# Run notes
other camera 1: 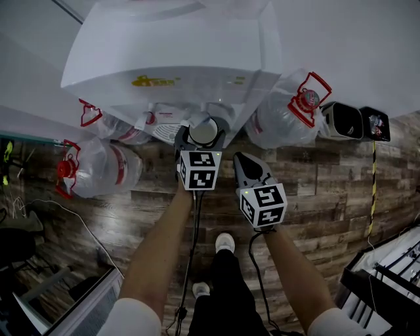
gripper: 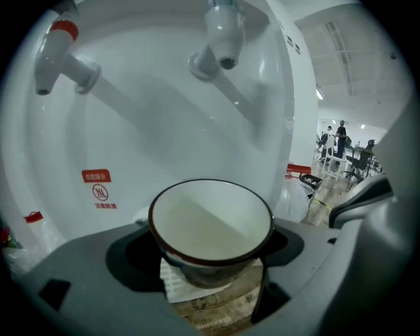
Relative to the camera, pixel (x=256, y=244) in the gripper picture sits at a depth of 58 millimetres.
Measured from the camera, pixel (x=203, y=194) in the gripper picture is 100 millimetres away.
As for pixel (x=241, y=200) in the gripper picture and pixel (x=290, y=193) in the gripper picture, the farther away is pixel (x=290, y=193) in the gripper picture.
